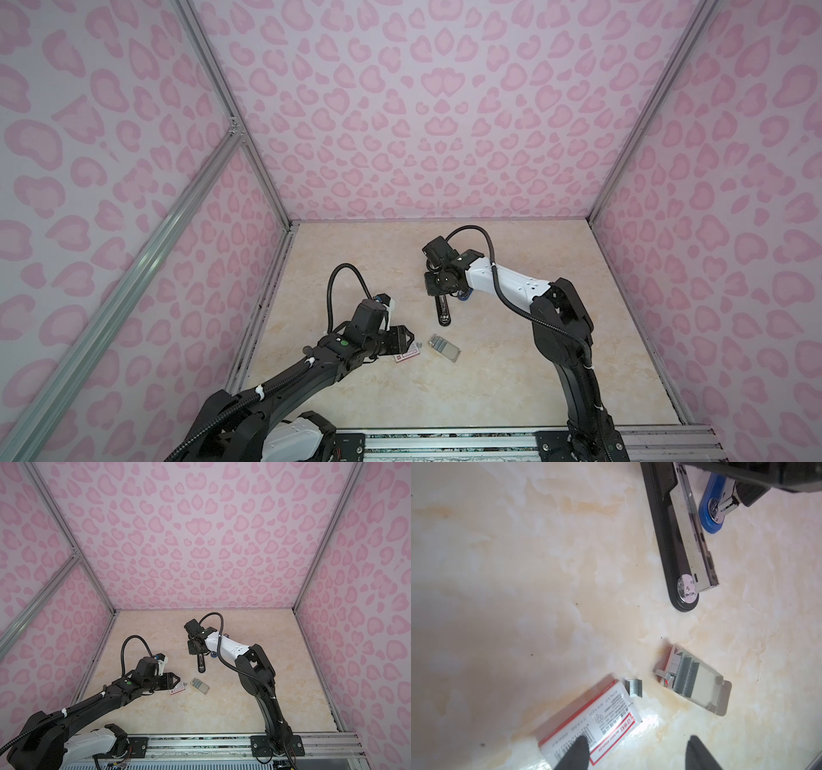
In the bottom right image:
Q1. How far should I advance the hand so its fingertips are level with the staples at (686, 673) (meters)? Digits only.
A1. 0.098

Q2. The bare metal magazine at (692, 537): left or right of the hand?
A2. right

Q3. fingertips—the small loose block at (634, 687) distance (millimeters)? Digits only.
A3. 78

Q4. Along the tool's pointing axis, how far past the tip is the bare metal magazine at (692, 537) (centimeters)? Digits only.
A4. 13.7

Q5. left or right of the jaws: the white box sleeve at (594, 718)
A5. left

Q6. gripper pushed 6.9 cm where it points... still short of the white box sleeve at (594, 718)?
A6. no

